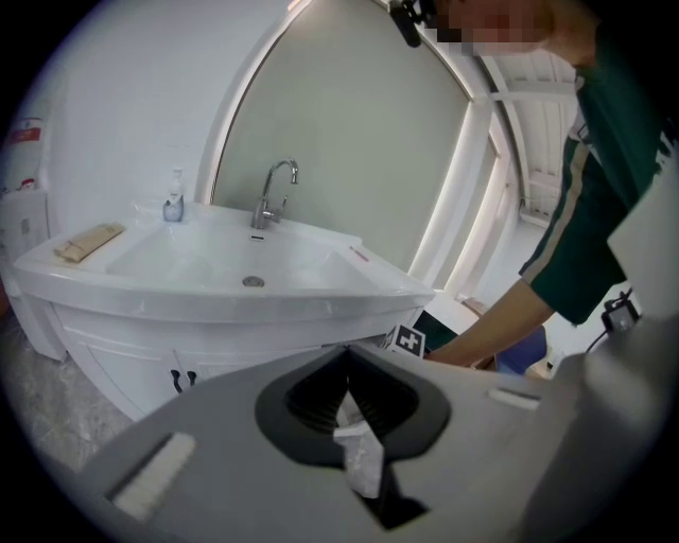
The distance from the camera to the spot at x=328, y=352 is 0.09 meters.
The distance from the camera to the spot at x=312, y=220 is 0.82 meters.
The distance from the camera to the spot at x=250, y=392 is 0.05 meters.
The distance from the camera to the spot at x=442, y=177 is 1.14 meters.
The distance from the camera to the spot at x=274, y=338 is 0.26 meters.
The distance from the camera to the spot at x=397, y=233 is 1.17 meters.
